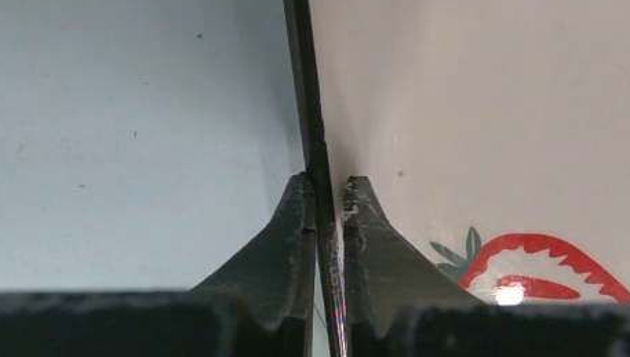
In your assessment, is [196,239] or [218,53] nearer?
[218,53]

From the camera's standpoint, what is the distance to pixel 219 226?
17.2 cm

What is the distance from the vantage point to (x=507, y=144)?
0.505ft

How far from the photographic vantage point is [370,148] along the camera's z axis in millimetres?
154

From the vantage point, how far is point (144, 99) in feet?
0.503

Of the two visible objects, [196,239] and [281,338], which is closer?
[281,338]

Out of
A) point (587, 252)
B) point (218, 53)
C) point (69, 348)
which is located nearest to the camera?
point (69, 348)

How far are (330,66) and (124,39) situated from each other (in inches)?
2.01

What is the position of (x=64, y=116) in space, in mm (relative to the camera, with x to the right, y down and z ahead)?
(-65, -16, 156)

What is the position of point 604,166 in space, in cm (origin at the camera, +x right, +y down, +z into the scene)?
(7.9, -0.3, 15.7)

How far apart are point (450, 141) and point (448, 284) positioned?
7.4 centimetres

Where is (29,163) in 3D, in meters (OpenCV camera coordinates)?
(-0.077, -0.004, 0.163)

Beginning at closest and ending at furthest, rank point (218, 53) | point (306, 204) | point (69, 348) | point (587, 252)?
point (69, 348)
point (306, 204)
point (218, 53)
point (587, 252)

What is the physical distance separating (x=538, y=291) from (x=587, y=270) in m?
0.016

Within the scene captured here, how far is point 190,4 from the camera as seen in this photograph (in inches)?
5.54

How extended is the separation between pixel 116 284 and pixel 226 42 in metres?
0.083

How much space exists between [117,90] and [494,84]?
3.76 inches

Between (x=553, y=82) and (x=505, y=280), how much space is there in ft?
0.204

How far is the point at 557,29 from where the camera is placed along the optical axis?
13.9 centimetres

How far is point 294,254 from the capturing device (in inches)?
3.84

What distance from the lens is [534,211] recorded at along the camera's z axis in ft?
0.539

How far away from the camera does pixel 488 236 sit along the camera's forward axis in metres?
0.168
